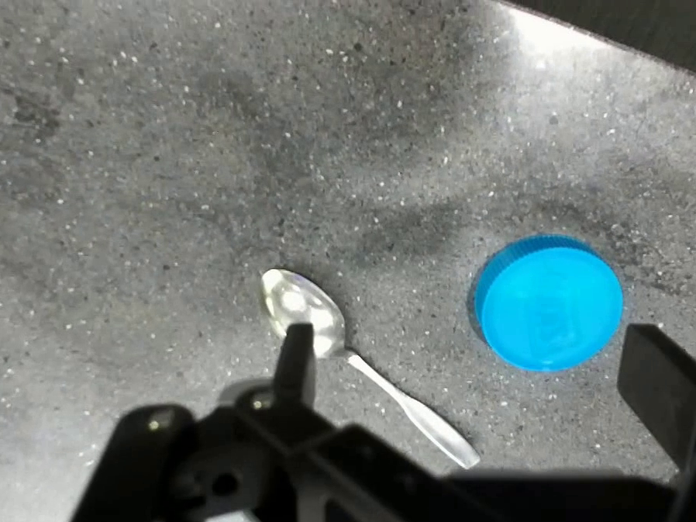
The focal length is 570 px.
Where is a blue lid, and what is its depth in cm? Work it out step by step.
Position in the image: (549, 297)
Endpoints: (484, 334), (611, 270)
Apparent size = √((611 - 484)² + (334 - 270)²) = 142 px
Physical size ≈ 7.0 cm
Depth = focal length × physical size / apparent size = 570 × 7.0 / 142 = 28.1 cm
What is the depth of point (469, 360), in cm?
32.3
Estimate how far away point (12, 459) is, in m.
0.355
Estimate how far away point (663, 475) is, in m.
0.357
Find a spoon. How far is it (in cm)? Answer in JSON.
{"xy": [298, 303], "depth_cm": 30.5}
